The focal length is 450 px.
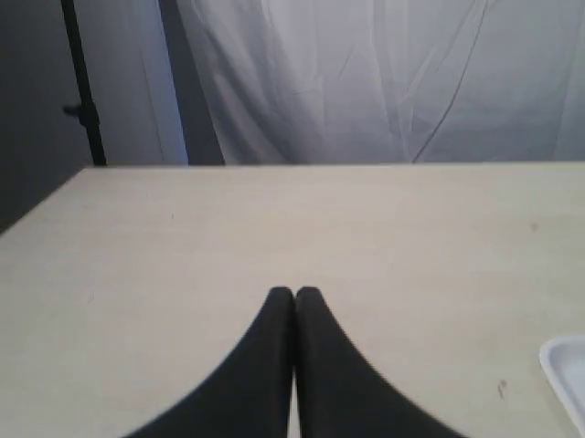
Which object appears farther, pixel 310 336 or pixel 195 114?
pixel 195 114

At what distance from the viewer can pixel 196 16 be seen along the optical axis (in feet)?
2.476

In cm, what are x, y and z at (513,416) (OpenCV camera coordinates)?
(15.0, 14.8, 30.7)

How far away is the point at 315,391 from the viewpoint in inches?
2.80

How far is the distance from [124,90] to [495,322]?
755 mm

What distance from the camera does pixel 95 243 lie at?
1.735 ft

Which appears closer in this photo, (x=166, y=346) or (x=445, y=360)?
(x=445, y=360)

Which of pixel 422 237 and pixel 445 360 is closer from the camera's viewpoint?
pixel 445 360

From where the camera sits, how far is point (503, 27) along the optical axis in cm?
68.1

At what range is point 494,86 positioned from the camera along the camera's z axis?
2.371 ft

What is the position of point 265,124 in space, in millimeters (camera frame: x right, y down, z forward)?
(-48, -135, 823)

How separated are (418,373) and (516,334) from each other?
0.095m

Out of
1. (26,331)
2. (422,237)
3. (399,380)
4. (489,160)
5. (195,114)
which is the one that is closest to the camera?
(399,380)

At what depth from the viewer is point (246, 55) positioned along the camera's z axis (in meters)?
0.763

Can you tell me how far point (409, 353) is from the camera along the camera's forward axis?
1.178 feet

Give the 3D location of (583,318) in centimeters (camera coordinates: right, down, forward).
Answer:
(24.6, 10.2, 38.2)

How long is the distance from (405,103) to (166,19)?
1.430ft

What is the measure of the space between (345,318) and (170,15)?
624mm

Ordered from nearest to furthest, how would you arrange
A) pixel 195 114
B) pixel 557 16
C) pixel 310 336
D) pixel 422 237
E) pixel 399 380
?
pixel 310 336 → pixel 399 380 → pixel 422 237 → pixel 557 16 → pixel 195 114

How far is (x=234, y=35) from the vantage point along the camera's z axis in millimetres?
750

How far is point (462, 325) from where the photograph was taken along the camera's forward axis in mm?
383

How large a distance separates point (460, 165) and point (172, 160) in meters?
0.559

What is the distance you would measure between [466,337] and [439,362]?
38mm
